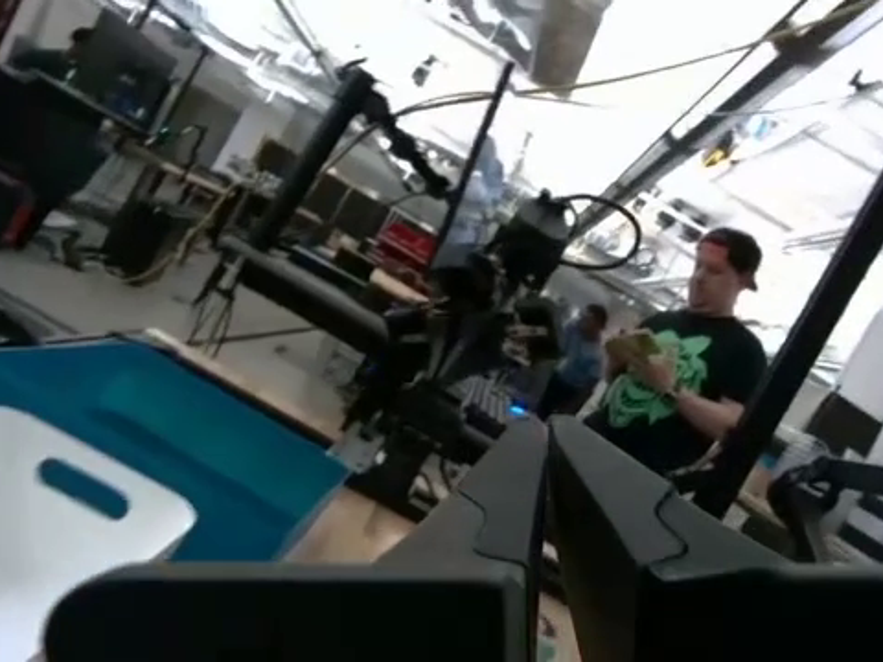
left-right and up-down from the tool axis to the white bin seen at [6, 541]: 29 cm to the left and 17 cm down.
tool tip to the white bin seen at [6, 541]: 38 cm.
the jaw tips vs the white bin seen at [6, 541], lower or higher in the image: Higher.
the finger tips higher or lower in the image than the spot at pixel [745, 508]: Higher.
